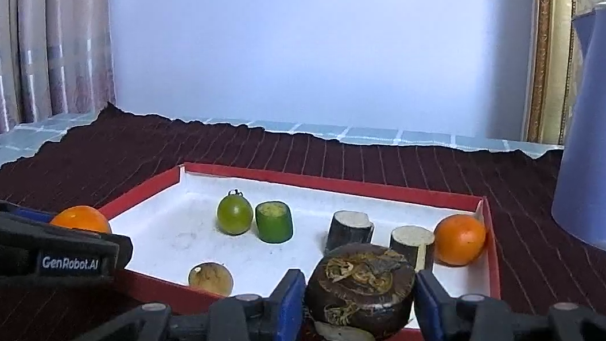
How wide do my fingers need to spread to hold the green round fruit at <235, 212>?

About 3.4 centimetres.

